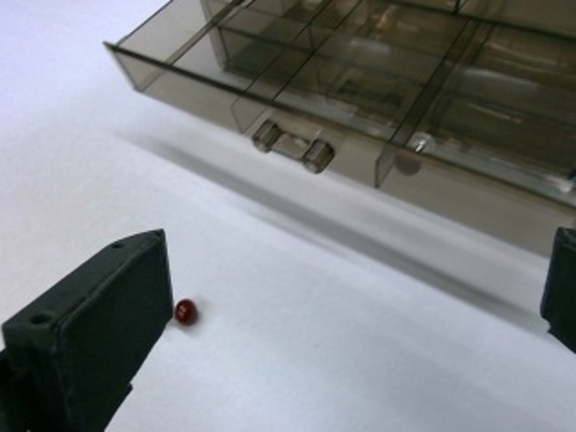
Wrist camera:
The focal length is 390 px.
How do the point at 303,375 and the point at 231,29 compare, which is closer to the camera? the point at 303,375
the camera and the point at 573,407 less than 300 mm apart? yes
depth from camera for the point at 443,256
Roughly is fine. about 171 mm
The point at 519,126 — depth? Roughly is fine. about 177 mm
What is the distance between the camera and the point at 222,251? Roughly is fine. about 191 mm
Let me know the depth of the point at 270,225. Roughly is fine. about 195 mm
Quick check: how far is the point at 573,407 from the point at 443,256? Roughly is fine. about 72 mm
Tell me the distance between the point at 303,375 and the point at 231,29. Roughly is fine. about 198 mm
